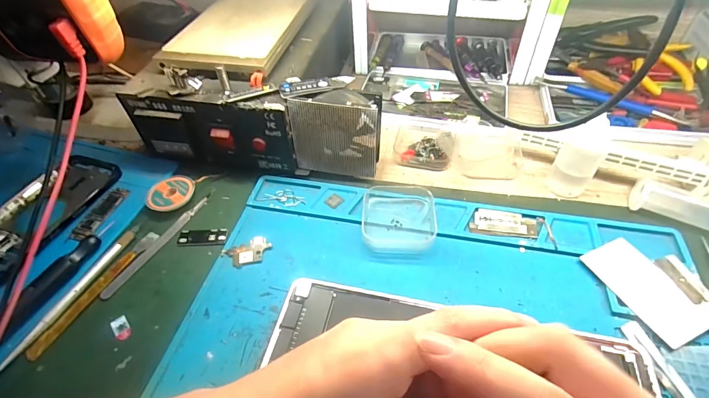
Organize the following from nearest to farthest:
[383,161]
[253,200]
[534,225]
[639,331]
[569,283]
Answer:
[639,331] < [569,283] < [534,225] < [253,200] < [383,161]

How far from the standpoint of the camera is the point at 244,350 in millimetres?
262

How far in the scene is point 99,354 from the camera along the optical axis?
0.867 ft

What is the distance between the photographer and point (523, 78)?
1.511 ft

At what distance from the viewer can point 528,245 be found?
306 mm

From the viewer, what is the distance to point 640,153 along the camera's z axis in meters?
0.363

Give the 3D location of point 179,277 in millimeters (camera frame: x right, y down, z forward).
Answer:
(-148, 66, 310)

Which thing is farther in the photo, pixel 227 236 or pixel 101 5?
pixel 227 236

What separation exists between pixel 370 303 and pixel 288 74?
0.223 m

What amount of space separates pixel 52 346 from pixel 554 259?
1.289 feet

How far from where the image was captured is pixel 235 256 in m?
0.313

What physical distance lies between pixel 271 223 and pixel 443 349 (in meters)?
0.237

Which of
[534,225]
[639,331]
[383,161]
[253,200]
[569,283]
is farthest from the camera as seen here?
[383,161]

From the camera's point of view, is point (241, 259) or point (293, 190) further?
point (293, 190)

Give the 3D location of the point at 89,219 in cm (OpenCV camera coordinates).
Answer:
(-24.8, 1.9, 34.3)

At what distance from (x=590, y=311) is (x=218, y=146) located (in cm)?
34.6

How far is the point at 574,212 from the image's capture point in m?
0.329

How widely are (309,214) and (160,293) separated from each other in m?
0.140

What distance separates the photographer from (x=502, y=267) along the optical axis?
29.8 cm

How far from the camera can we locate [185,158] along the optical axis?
0.374 m

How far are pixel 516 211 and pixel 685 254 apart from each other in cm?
12.8

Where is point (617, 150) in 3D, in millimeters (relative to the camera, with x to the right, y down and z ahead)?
(271, -50, 376)
